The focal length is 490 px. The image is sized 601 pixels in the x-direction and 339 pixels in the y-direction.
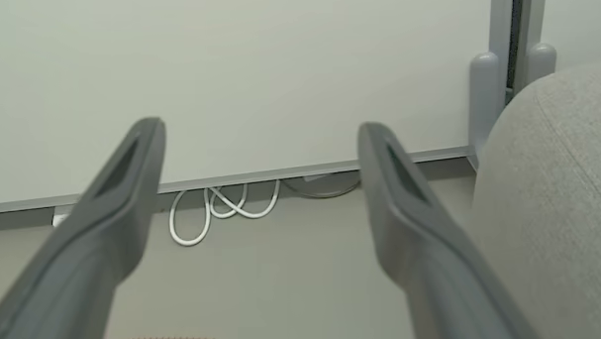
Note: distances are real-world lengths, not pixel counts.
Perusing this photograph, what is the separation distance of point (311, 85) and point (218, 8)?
0.180 metres

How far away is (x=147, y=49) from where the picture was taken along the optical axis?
674 millimetres

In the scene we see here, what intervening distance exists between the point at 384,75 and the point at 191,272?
0.426m

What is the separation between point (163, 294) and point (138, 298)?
0.040m

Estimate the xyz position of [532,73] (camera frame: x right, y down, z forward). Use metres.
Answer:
(0.339, -0.141, 0.718)

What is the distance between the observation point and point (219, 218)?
862 mm

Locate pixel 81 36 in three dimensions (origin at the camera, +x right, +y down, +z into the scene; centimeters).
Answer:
(-31.6, -19.0, 65.6)

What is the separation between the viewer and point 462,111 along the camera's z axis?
759mm

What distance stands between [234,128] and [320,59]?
178 millimetres

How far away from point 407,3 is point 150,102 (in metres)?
0.406

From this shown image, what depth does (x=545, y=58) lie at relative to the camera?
0.704m

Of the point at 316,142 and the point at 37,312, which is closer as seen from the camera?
the point at 37,312

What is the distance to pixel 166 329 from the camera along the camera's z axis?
693 mm

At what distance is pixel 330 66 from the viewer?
0.702m

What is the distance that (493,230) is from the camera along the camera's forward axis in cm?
46.4

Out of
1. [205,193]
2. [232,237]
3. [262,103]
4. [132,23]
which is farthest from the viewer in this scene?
[205,193]

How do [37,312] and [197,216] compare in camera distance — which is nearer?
[37,312]

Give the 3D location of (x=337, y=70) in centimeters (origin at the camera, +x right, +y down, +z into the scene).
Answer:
(5.3, -14.5, 70.6)

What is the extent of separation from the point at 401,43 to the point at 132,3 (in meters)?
0.384

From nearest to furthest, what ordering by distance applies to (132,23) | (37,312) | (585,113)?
(37,312) → (585,113) → (132,23)

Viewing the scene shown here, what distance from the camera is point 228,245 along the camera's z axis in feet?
2.656

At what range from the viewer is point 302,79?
2.344 feet

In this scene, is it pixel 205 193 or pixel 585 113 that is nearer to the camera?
pixel 585 113
